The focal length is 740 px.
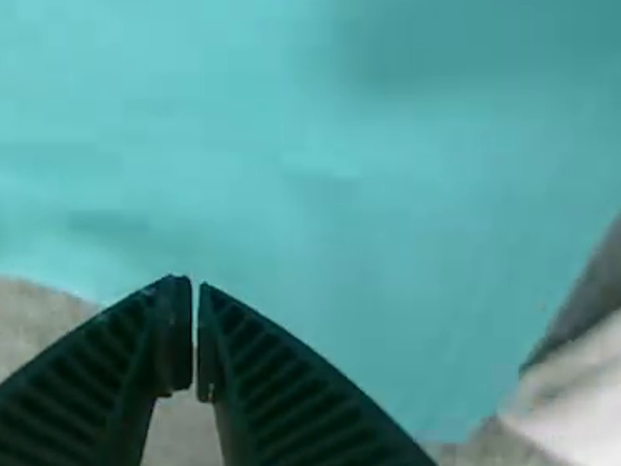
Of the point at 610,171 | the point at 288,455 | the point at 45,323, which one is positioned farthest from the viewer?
the point at 45,323

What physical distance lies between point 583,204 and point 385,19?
0.067m

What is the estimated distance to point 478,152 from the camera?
0.569 feet

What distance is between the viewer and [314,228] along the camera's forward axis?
7.32 inches

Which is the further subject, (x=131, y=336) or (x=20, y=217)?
(x=20, y=217)

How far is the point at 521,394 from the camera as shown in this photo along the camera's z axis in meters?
0.211

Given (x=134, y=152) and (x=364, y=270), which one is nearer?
(x=134, y=152)

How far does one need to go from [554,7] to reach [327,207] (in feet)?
0.218

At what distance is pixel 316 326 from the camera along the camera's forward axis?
20.6 cm

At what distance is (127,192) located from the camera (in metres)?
0.179

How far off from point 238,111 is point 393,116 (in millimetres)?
35

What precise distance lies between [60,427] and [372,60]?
0.101 m

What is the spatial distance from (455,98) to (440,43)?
14 mm

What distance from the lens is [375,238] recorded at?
0.188m

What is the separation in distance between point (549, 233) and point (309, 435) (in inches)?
4.33

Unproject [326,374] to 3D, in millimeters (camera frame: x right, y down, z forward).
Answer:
(2, 20, 109)

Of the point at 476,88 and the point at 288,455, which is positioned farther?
the point at 476,88

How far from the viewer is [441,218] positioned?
18.5cm

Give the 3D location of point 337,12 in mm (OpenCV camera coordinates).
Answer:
(6, -46, 153)

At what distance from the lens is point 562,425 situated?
204 mm

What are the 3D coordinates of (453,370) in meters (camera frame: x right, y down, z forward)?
(0.039, 0.038, 0.216)

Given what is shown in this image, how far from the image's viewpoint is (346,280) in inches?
7.71

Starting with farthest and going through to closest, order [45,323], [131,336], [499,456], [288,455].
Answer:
[499,456]
[45,323]
[131,336]
[288,455]
